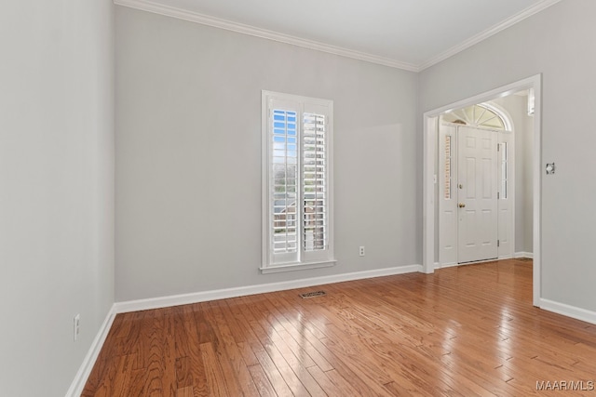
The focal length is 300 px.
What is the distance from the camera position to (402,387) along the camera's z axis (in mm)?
1724

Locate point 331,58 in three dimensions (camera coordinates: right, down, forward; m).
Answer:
(0.44, -1.82, 3.87)

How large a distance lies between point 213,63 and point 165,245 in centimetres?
200

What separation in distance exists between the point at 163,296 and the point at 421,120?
13.3 ft

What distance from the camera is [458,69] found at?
380 centimetres

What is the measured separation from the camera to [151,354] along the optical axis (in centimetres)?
210

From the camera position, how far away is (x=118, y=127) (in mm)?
2871

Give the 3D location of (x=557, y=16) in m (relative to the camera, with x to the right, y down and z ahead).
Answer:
(2.45, -1.72, 2.83)

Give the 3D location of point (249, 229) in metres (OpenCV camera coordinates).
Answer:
(-0.55, 0.35, 3.38)

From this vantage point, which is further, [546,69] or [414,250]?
[414,250]

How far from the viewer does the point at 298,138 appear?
3.61 metres

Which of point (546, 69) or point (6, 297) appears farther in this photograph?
point (546, 69)

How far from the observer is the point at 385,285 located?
373 centimetres

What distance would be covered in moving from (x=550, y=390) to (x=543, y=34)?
3.12 metres

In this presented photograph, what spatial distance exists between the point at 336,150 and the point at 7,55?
127 inches

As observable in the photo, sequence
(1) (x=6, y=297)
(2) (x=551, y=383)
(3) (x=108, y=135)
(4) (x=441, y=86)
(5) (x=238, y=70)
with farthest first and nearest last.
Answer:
(4) (x=441, y=86), (5) (x=238, y=70), (3) (x=108, y=135), (2) (x=551, y=383), (1) (x=6, y=297)

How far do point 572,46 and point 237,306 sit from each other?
13.1 feet

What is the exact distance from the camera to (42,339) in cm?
125

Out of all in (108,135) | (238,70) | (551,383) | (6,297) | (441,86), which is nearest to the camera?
(6,297)

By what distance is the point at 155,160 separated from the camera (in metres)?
3.00

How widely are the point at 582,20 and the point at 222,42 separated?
3420mm

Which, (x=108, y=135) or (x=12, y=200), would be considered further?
(x=108, y=135)

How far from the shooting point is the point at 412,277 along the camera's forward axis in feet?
13.5
